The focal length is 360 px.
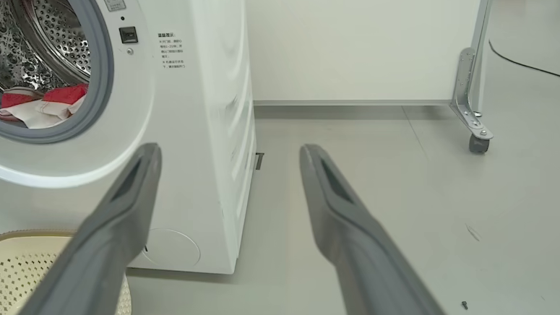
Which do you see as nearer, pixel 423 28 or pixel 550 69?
pixel 423 28

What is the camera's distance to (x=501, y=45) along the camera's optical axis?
1614 millimetres

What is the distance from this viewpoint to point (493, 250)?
27.24 inches

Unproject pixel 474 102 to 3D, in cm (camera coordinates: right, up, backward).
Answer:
(52.4, 15.4, -106.9)

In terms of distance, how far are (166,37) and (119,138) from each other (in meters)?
0.18

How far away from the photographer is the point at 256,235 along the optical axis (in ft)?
2.43

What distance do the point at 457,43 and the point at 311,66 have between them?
1.210 feet

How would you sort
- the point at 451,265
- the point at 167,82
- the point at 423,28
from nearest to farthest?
the point at 167,82, the point at 451,265, the point at 423,28

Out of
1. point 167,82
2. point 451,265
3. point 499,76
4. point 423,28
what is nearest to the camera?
point 167,82

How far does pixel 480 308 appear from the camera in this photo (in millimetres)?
592

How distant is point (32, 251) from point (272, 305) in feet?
1.41

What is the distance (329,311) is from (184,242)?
259mm

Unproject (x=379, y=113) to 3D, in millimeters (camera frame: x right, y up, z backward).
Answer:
(302, 139, -1174)

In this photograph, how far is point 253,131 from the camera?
0.92 metres

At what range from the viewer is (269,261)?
0.68m

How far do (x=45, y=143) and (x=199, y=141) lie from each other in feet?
0.84

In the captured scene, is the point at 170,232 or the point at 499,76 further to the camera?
the point at 499,76

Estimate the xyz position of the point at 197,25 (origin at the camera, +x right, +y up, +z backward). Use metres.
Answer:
(-0.099, 0.160, -0.415)

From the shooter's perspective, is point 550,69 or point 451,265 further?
point 550,69

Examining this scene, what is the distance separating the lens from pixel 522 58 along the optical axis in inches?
57.98

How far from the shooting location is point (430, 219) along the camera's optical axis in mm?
768

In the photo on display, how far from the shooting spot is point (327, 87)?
1053 millimetres

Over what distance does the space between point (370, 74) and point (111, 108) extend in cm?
75.6
